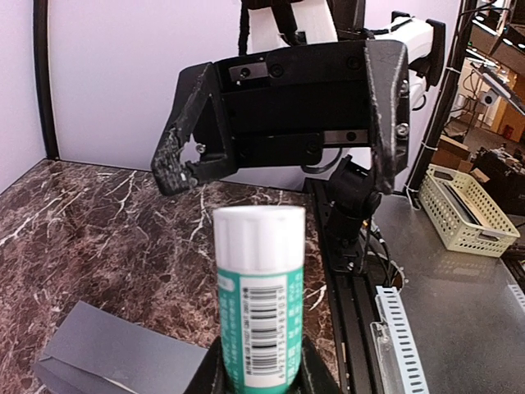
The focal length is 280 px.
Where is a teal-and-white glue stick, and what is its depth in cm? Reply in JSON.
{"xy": [259, 240], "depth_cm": 6.3}
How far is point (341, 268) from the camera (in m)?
0.436
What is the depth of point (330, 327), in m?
0.348
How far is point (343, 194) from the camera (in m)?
0.430
